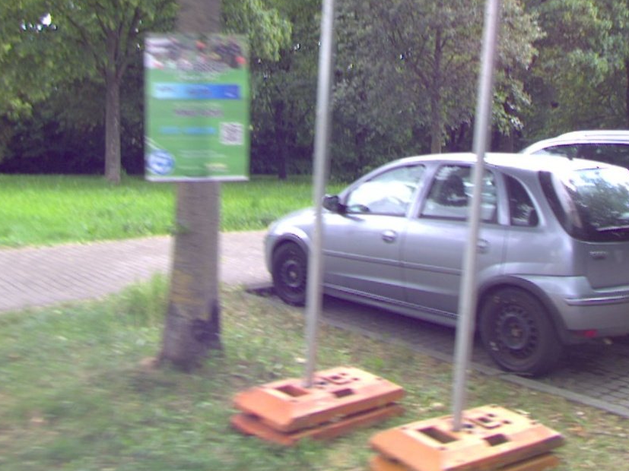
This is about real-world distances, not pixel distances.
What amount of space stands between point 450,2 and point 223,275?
12.9m

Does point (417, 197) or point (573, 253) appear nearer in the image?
point (573, 253)

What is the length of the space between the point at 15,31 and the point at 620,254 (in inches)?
1001

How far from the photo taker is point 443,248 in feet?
18.5

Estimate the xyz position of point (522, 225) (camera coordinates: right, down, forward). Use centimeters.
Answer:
(139, -7, 509)

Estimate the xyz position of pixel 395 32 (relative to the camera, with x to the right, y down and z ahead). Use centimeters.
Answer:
(230, -551, 2085)

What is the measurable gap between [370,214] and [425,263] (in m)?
0.73

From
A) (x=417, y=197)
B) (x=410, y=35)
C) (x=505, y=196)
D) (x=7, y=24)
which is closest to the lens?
(x=505, y=196)

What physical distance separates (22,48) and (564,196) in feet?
64.0

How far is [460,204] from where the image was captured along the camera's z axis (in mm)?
5917

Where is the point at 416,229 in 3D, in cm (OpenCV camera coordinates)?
(78, -5, 578)

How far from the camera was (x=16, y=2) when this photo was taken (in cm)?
2225

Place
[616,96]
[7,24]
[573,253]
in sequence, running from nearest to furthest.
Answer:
[573,253] → [7,24] → [616,96]

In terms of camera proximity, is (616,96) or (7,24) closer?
(7,24)

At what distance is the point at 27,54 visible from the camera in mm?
21741

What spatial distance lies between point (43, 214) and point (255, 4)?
14.9 meters

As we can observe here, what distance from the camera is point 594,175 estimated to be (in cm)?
517

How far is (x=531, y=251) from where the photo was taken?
16.7 feet

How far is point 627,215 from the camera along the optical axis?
18.2 feet

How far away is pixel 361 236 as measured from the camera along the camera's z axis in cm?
627

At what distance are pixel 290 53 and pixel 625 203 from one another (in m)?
34.1

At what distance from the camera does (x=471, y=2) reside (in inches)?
768

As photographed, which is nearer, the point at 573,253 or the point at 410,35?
the point at 573,253
